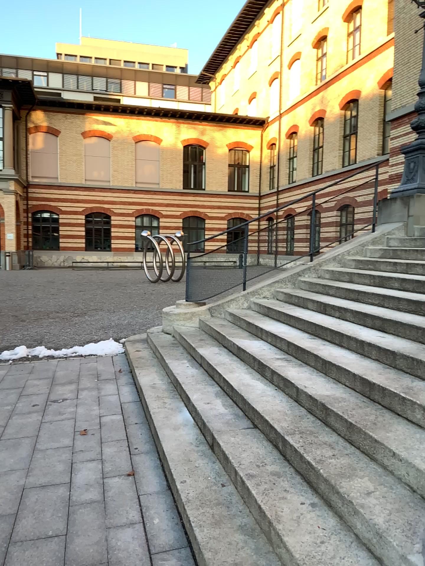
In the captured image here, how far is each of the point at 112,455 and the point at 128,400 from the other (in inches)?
45.4

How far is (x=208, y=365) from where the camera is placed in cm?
492

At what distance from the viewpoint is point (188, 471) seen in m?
3.03

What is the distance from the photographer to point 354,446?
2703 millimetres

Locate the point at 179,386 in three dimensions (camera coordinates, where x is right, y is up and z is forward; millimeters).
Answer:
(-317, -1083, 4617)

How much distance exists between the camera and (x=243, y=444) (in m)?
3.08

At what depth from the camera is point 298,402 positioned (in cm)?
347

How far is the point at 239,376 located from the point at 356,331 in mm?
1083

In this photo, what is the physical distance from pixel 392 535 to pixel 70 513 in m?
1.86

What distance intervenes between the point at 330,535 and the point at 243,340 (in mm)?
2870

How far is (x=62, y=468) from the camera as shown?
3377 mm

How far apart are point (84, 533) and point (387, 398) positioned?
1.97m

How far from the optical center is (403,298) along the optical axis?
4.38m

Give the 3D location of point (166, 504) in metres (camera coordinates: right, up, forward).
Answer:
(-0.28, -1.40, 2.89)

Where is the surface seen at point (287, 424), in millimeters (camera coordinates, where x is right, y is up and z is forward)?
(490, -952, 3027)

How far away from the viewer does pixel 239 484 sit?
2723mm

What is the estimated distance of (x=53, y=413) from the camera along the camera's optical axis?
4.44 meters
